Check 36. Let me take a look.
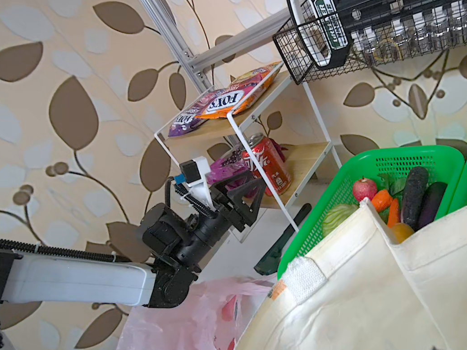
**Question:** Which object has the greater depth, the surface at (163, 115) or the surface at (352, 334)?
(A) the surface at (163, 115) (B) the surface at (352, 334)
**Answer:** A

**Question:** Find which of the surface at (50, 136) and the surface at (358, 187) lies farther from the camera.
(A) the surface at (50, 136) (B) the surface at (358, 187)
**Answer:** A

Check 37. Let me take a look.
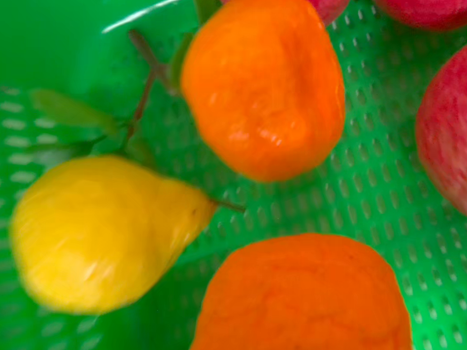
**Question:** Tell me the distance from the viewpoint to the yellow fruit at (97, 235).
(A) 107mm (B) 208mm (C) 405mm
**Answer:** A

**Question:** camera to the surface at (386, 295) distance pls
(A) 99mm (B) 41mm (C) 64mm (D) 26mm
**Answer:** C

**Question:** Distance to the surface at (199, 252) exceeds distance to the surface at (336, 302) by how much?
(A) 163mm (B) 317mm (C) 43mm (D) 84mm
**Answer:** D

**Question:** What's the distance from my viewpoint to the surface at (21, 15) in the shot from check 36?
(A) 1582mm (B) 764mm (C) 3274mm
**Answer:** B

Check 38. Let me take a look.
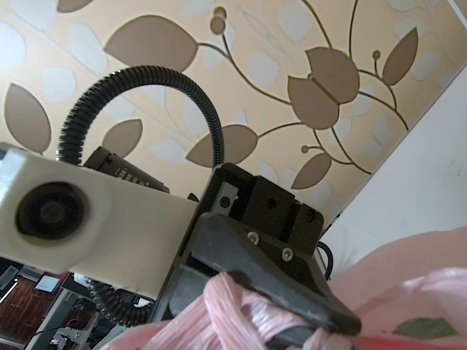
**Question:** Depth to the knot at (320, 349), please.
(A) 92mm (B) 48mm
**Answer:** A

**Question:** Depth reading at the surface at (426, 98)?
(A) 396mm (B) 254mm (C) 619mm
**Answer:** C

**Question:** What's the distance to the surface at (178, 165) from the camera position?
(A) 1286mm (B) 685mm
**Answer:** B

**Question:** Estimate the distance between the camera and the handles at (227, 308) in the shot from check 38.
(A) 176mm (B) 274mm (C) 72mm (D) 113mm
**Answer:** D

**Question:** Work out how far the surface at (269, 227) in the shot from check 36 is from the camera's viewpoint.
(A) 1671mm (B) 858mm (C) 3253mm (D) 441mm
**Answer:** B

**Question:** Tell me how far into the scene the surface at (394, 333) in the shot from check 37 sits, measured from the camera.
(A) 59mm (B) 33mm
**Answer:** A

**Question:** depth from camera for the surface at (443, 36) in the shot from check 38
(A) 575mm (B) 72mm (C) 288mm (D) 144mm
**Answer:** A

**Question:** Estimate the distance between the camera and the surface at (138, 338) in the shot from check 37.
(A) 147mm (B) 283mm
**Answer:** A

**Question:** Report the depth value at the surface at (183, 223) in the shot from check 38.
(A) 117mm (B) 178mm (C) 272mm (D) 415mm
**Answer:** B

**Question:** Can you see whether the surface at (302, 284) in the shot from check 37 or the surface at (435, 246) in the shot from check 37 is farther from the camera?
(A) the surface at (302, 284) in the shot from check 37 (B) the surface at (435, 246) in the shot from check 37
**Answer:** B

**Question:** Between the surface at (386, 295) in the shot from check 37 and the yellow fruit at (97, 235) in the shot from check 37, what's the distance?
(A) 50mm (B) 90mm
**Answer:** B

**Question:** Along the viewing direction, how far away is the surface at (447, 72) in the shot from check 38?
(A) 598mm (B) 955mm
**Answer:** A

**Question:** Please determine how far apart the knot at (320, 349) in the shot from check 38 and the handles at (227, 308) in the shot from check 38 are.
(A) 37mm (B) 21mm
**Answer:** A

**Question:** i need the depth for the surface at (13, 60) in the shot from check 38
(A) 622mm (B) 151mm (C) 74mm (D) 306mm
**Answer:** A

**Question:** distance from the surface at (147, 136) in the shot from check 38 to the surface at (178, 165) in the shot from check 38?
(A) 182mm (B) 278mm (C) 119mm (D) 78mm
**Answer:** D

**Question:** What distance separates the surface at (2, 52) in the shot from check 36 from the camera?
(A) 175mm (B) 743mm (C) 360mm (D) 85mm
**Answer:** B

